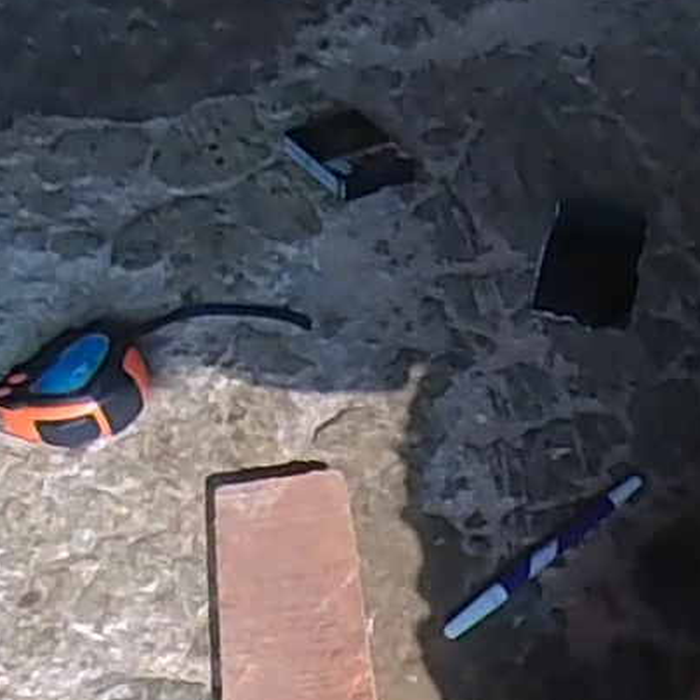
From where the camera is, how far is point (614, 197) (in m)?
0.729

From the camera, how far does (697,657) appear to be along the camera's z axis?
49.7 cm

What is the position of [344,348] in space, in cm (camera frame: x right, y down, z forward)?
(-0.2, 0.1, 68.4)

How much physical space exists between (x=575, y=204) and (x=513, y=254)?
6.5 centimetres

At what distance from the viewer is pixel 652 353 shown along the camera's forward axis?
25.21 inches

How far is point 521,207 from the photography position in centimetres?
73.8

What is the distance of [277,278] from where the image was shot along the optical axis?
0.718 metres

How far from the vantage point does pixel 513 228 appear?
0.727 m

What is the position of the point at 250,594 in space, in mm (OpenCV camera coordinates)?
(-50, 126, 517)

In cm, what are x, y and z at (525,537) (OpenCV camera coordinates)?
(10.0, 10.7, 56.5)

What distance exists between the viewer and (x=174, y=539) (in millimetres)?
592

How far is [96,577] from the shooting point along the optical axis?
58.0 centimetres

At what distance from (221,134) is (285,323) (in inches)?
7.89

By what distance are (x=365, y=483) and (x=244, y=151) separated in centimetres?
31.9

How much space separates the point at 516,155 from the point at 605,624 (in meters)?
0.377

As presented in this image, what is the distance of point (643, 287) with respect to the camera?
672 millimetres
